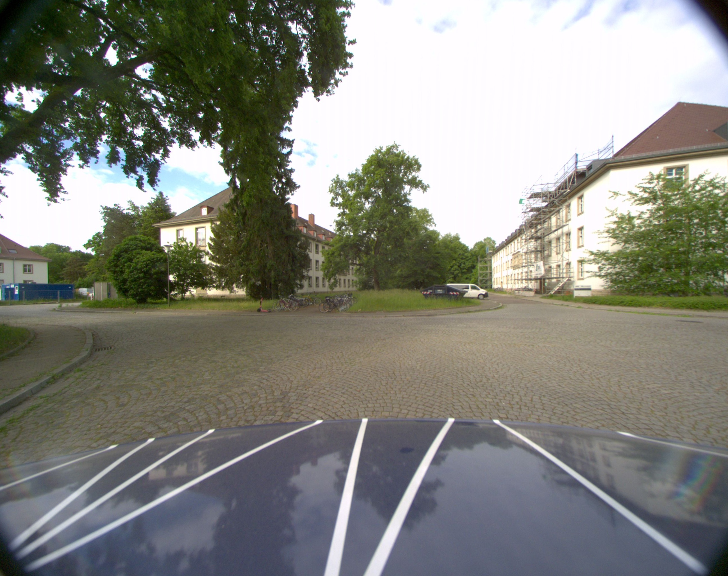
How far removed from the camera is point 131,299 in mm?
27250

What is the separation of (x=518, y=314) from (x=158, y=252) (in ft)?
102

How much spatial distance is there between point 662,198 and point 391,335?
22.5m

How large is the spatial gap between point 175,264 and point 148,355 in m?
21.2

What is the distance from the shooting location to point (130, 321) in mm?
14237

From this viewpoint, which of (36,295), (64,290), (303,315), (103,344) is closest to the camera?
(103,344)

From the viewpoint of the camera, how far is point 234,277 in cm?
2214

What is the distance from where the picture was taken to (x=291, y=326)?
11401mm

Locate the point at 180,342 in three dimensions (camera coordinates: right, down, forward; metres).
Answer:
(-6.27, 1.73, 8.67)

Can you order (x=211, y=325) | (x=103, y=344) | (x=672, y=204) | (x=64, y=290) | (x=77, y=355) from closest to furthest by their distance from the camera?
(x=77, y=355)
(x=103, y=344)
(x=211, y=325)
(x=672, y=204)
(x=64, y=290)

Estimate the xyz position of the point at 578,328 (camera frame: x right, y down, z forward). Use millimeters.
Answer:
(7758, 1364, 9326)

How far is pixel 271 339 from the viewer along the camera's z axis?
27.6 feet

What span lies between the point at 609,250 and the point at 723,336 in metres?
19.3

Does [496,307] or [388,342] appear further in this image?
[496,307]

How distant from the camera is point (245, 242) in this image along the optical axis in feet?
78.4

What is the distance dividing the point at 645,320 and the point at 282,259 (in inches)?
934

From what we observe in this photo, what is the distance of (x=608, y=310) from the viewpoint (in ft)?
54.0

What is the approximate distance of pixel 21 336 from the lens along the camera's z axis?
352 inches

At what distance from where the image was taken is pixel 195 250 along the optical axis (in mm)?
27112

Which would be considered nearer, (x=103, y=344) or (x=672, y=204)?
(x=103, y=344)

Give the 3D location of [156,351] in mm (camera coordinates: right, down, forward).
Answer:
(-6134, 1769, 7503)

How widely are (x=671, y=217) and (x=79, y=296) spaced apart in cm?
7735

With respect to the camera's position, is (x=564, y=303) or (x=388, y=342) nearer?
(x=388, y=342)
